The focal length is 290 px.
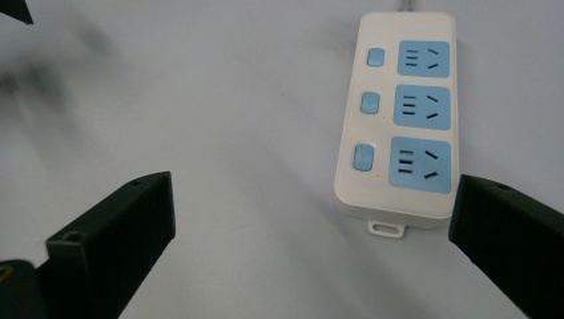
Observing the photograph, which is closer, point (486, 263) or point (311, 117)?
point (486, 263)

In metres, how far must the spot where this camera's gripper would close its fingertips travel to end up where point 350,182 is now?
0.072

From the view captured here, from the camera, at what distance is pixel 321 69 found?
0.253m

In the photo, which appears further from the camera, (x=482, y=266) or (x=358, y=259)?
(x=358, y=259)

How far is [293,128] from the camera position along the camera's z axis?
0.233 metres

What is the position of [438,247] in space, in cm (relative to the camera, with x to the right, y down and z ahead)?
(9.6, 5.4, 17.6)

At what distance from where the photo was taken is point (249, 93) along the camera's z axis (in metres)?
0.256

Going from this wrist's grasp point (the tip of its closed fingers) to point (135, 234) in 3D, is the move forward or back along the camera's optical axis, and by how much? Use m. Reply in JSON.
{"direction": "back", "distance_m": 0.040}

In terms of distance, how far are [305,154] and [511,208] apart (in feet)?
0.507

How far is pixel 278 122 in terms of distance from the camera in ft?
0.778

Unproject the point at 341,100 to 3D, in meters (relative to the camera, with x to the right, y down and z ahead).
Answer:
(0.049, -0.048, 0.235)

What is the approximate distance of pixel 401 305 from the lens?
0.167 meters

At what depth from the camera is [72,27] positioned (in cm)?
35.4

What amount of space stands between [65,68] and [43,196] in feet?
0.509

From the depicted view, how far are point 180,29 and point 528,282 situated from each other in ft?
1.124

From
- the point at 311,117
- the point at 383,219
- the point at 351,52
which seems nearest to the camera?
the point at 383,219

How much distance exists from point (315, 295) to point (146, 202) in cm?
13.6

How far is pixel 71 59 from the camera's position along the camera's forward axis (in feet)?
1.072

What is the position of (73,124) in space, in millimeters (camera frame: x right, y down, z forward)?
(-203, -34, 281)

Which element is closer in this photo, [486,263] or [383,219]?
[486,263]

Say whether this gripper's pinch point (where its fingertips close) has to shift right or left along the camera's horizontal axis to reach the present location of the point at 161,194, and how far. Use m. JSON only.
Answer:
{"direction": "left", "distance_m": 0.044}

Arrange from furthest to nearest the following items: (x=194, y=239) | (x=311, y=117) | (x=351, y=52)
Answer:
(x=351, y=52), (x=311, y=117), (x=194, y=239)

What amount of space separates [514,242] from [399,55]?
0.562 feet

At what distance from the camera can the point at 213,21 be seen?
0.308 meters

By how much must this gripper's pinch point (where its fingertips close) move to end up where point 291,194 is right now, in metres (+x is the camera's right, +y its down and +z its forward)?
(-0.001, 0.019, 0.097)

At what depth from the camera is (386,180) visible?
0.172m

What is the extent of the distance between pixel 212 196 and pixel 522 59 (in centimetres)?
26.3
